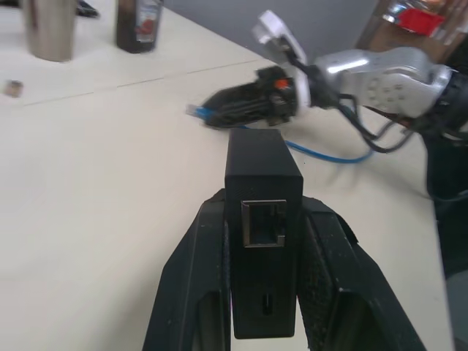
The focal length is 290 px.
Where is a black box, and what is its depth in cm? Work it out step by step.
Pixel: (262, 220)
Edge pixels: (229, 234), (299, 234)
Span in the image = 299 - 229 = 70 px
Physical span ~ 1.8 cm
Distance from the camera = focal length * physical span / span in the image = 290 * 1.8 / 70 = 7.5 cm
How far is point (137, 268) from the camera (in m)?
0.175
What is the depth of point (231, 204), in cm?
7.3
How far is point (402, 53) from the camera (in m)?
0.301
